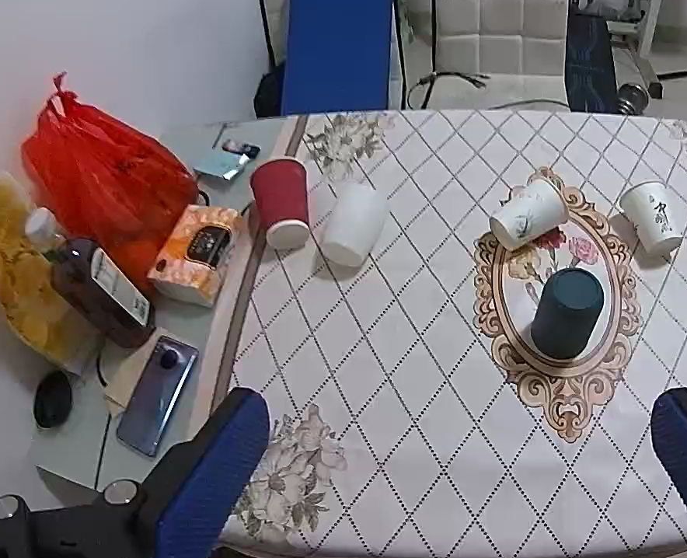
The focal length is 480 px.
1. Does the point at (395, 332) appear closer to the camera than the point at (532, 412) in this picture?
(A) Yes (B) No
B
2. Can you tell if the point at (559, 29) is closer to the camera than the point at (467, 220)?
(A) Yes (B) No
B
3. What's the z-distance of the point at (463, 348) from the camera?
(A) 297 millimeters (B) 1805 millimeters (C) 542 millimeters (D) 989 millimeters
C
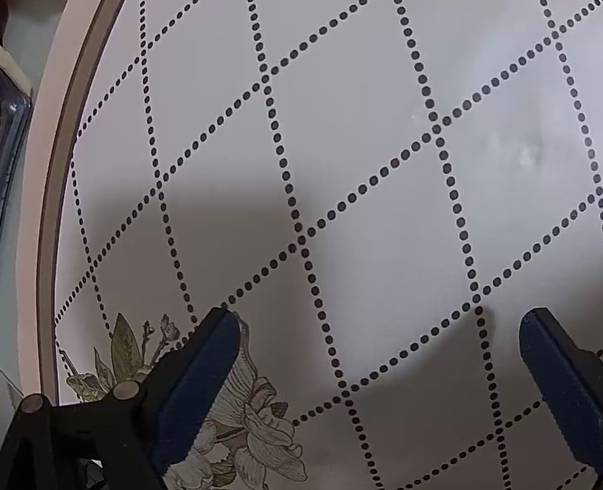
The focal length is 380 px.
4. Does the point at (205, 171) appear closer to the camera than the point at (209, 467) in this picture?
(A) Yes (B) No
A
5. What's the z-distance of the point at (371, 70) from the camera?
(A) 74 millimeters (B) 124 millimeters (C) 44 millimeters (D) 206 millimeters
B
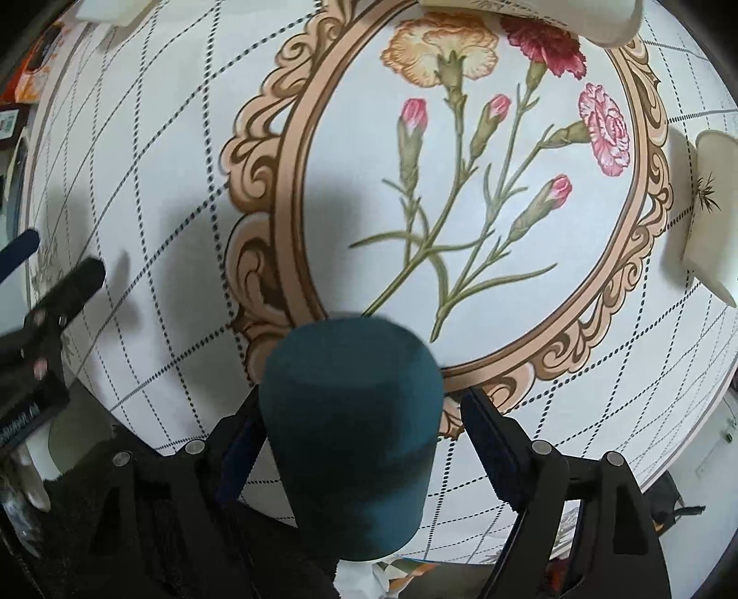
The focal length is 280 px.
6. Does the point at (386, 268) appear closer to the camera than the point at (574, 451) in this picture?
(A) Yes (B) No
A
7. What's the z-distance of the point at (469, 163) from the camera?
(A) 87 millimeters (B) 189 millimeters
A
